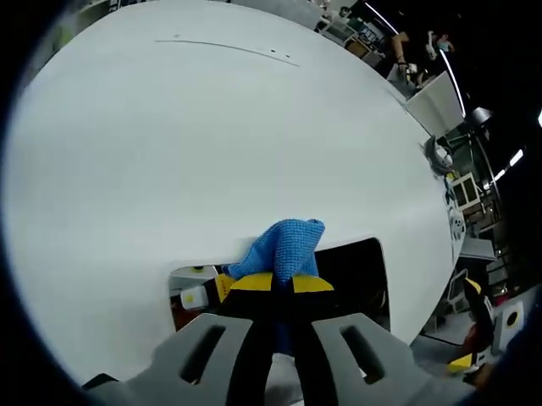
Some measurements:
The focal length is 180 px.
1. How far off is pixel (262, 155) from whoever took this picture?
17.6 cm
2. Estimate the real-world distance between pixel (351, 63) and pixel (180, 231).
87.7 cm
3. At what distance from the camera does pixel (245, 198) appear?
15.1 cm
4. What is the depth value of pixel (133, 143)?
12.0 cm
